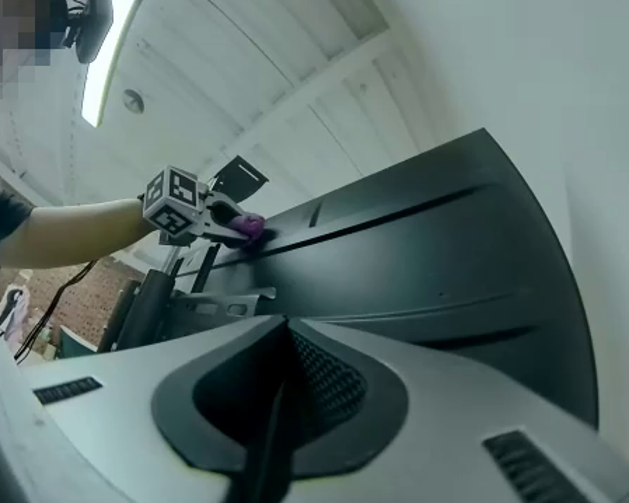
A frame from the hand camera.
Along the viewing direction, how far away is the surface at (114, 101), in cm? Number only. 109.9
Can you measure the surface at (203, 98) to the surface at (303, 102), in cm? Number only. 79.6
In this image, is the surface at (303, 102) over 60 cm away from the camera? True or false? True
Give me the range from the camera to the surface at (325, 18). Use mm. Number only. 782
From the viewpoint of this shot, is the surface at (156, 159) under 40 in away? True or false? False
